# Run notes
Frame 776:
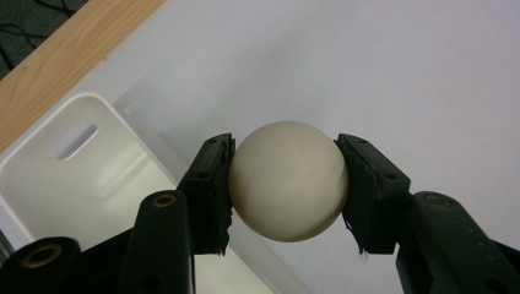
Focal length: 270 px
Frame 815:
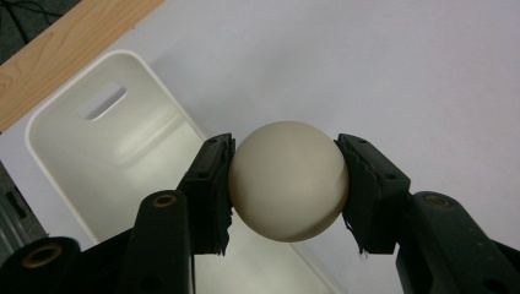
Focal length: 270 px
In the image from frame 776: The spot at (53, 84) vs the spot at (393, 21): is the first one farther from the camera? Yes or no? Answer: yes
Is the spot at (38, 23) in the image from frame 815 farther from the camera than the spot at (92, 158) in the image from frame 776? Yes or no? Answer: yes
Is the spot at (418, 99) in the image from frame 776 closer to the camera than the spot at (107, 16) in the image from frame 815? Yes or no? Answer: yes
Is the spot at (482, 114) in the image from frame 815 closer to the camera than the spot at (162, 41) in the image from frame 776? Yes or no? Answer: yes
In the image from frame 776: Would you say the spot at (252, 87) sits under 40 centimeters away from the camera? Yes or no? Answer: yes
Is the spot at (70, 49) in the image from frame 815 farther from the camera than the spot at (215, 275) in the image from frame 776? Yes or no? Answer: yes
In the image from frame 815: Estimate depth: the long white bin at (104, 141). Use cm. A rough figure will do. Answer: 24
